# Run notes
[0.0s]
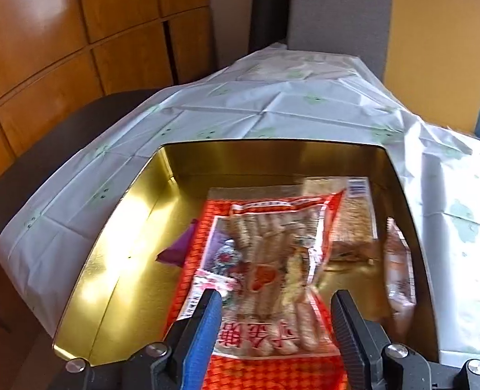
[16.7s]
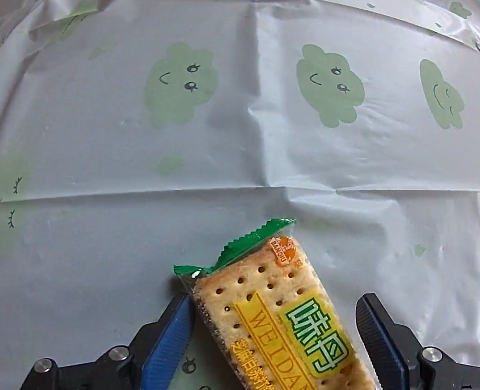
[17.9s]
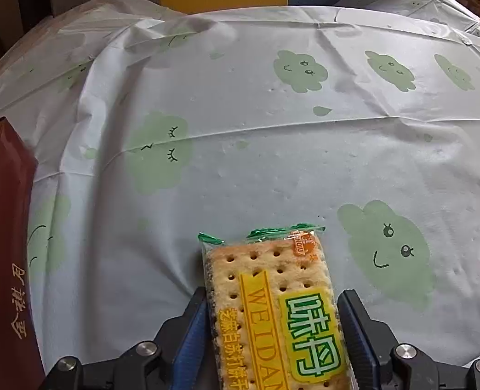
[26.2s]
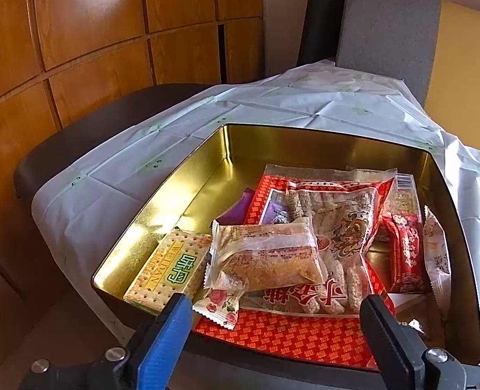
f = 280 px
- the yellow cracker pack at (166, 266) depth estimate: 230 millimeters
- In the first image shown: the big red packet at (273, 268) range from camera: 217 millimeters
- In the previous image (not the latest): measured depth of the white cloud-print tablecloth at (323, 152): 167 millimeters
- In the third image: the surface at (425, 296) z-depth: 112 millimeters
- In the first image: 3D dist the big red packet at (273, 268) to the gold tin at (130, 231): 167 millimeters
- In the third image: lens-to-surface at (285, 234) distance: 121 millimeters
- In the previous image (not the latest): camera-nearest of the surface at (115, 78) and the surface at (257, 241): The surface at (257, 241)
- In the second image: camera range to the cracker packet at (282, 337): 100 millimeters
